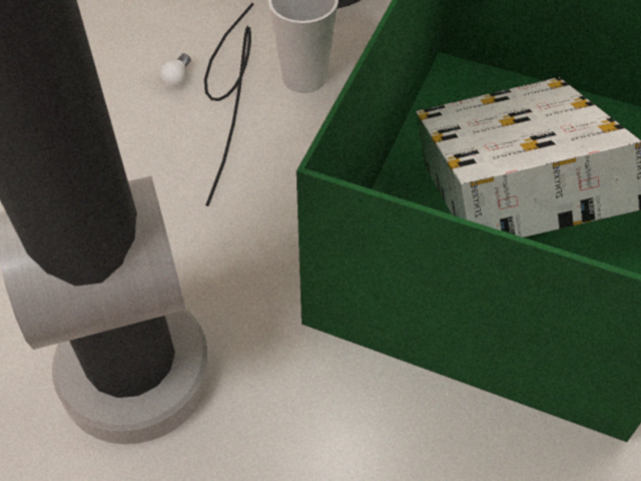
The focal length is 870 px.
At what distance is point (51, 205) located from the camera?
507 mm

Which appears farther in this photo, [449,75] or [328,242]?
[449,75]

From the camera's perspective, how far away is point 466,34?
98.7cm

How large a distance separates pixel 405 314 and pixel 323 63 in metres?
0.350

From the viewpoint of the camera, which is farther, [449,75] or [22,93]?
[449,75]

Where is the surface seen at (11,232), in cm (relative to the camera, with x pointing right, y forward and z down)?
(-20.9, 58.8, -0.5)

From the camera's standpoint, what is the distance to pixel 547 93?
33.06 inches

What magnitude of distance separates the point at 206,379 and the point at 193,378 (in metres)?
0.022

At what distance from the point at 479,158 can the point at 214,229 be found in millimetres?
283

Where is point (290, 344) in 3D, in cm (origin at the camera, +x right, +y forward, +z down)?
(-2.7, 80.0, 9.5)

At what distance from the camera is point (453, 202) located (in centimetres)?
76.7

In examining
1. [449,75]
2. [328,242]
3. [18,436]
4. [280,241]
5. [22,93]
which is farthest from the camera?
[449,75]

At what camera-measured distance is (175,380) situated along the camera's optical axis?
74.0cm

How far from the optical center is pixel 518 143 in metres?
0.747

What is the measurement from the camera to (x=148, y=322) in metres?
0.668

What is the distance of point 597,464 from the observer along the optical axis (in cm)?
73.4

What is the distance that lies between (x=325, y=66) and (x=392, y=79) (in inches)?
6.26
